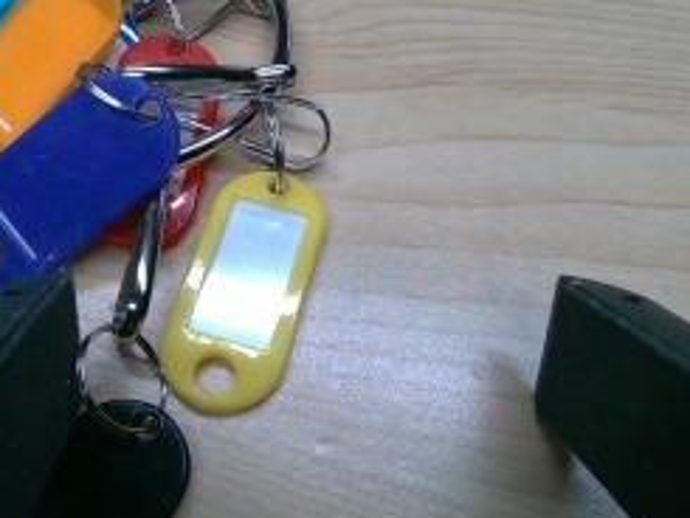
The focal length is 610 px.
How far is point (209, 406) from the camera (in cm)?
10.0
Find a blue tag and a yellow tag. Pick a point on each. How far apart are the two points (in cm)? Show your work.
Blue tag: pixel (85, 164), depth ≈ 10.5 cm
Yellow tag: pixel (235, 311), depth ≈ 10.6 cm
Difference across the image ≈ 3.6 cm
Depth difference = 10.6 - 10.5 = 0.1 cm
Total distance = sqrt(difference across the image^2 + depth difference^2) = sqrt(3.6^2 + 0.1^2) = 3.6 cm
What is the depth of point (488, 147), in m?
0.128
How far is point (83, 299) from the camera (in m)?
0.111
